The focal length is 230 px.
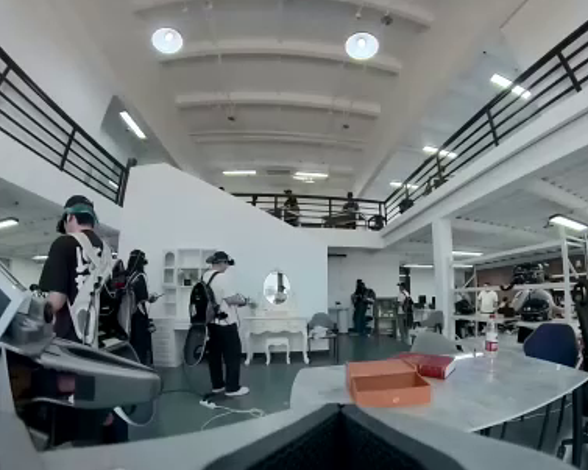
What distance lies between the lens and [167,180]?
4.386 m

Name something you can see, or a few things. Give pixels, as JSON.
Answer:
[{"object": "orange box", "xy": [389, 384]}]

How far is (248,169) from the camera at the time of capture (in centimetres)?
707.7

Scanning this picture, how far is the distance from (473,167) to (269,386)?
148.96 inches

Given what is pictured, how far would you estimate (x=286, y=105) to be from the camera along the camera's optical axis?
5.743 m

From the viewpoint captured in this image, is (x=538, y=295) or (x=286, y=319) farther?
(x=286, y=319)

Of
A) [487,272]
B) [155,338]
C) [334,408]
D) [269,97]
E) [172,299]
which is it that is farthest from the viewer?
[269,97]

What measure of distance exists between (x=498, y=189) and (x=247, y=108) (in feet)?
18.735

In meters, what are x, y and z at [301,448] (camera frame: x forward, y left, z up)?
(0.062, 0.001, -0.074)

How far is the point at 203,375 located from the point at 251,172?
18.241 ft

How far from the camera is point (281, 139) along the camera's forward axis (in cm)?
662.9

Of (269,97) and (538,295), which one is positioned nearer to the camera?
(538,295)

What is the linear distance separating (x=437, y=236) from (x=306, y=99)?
4.298 meters

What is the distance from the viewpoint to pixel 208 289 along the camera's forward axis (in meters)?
2.454

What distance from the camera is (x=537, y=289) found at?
171.8 cm

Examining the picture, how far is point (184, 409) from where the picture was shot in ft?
6.156

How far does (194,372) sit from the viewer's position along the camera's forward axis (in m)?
2.998

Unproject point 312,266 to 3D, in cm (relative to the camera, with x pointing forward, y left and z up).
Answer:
(413.2, -32.0, -54.0)
